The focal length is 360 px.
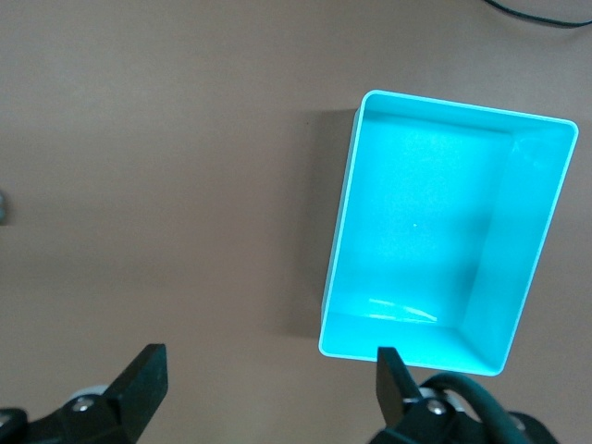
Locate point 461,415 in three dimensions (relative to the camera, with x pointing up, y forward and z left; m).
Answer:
(-0.056, 0.103, -0.047)

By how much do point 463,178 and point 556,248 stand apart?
182 millimetres

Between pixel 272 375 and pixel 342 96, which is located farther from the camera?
pixel 272 375

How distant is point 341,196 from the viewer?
466 mm

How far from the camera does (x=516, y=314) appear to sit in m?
0.452

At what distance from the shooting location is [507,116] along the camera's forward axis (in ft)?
1.321

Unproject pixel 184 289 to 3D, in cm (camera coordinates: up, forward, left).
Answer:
(-10.0, 53.7, 17.1)

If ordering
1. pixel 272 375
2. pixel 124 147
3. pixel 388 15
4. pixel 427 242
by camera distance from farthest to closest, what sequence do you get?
1. pixel 272 375
2. pixel 427 242
3. pixel 124 147
4. pixel 388 15

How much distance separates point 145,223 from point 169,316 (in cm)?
14.9

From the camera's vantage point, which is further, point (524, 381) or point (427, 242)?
point (524, 381)

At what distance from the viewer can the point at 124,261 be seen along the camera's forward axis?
20.73 inches

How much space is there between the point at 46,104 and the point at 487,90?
0.591 metres

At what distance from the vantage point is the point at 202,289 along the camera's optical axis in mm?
537

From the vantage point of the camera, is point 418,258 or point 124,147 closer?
point 124,147

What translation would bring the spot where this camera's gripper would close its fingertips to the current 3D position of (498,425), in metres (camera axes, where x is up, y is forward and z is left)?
(0.006, -0.070, -0.064)

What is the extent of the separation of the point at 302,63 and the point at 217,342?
0.427 metres

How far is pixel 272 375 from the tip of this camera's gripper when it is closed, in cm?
44.6

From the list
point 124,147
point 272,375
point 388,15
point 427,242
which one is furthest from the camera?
point 272,375

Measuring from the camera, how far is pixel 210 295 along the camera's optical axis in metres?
0.539

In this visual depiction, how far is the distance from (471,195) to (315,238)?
22.9 centimetres

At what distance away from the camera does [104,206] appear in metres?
0.508

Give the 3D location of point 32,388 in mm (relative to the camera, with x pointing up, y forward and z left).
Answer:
(-267, 575, 430)

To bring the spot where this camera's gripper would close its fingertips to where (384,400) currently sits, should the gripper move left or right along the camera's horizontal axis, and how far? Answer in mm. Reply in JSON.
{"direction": "right", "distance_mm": 43}

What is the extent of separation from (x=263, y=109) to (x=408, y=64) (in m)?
0.200

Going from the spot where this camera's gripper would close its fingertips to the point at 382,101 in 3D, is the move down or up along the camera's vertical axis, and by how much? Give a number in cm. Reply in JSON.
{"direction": "up", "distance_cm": 20.3}

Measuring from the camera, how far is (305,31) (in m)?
0.458

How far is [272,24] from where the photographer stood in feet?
1.496
